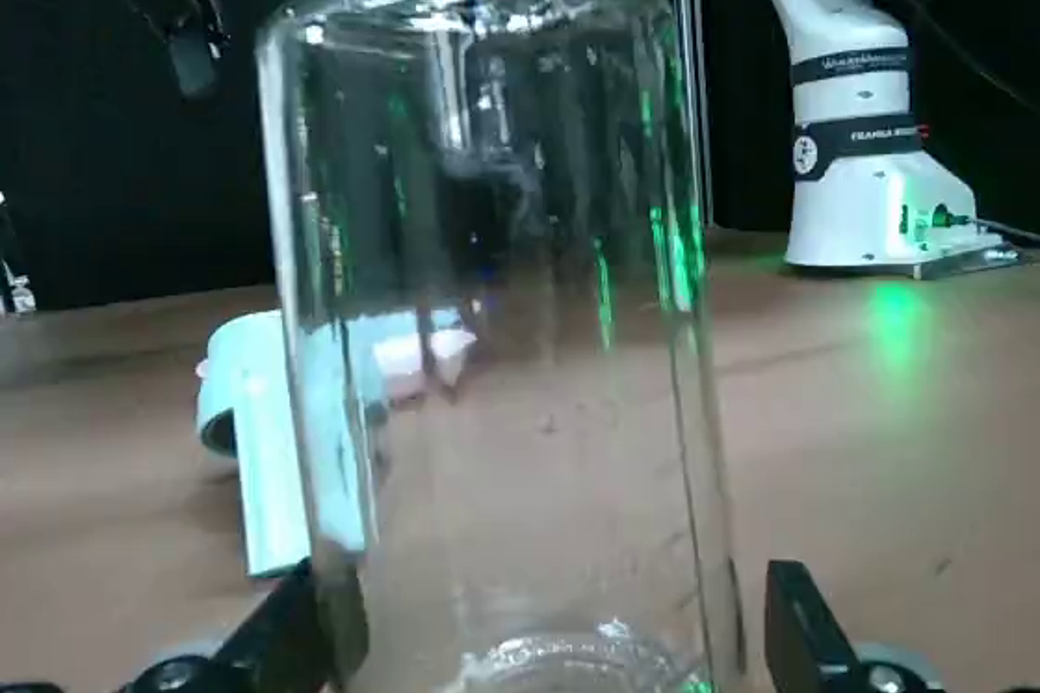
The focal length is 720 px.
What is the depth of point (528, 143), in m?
0.105
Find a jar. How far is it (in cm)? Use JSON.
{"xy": [485, 196], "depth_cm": 10.5}
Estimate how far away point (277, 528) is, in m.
0.244
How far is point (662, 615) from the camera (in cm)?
11.9
